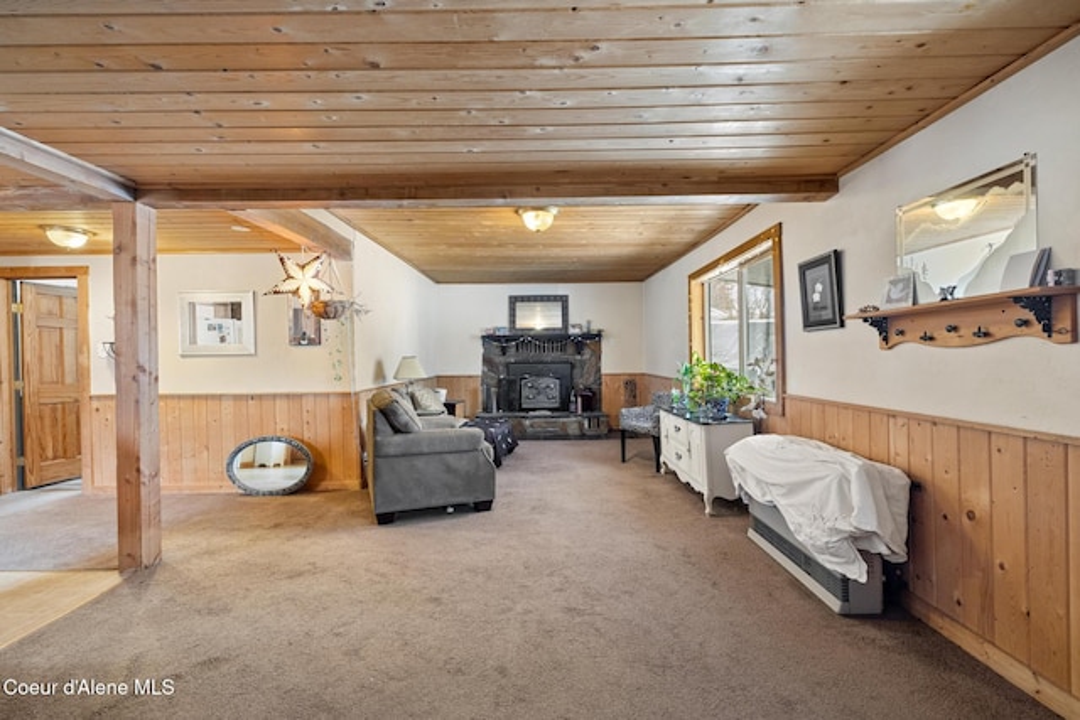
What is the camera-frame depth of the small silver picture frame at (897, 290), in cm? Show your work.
Edge pixels: (899, 274), (899, 307)
True size across the line of sight ~ 14.6 cm
Size in pixels = 307 - 274 = 33 px
Focal length ~ 520 px
Distance = focal length * true size / size in pixels = 520 * 14.6 / 33 = 230.1 cm
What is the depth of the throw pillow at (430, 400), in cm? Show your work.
Edge pixels: (412, 400), (443, 400)
True size across the line of sight ~ 34.3 cm
Size in pixels = 443 - 412 = 31 px
Distance = focal length * true size / size in pixels = 520 * 34.3 / 31 = 575.4 cm
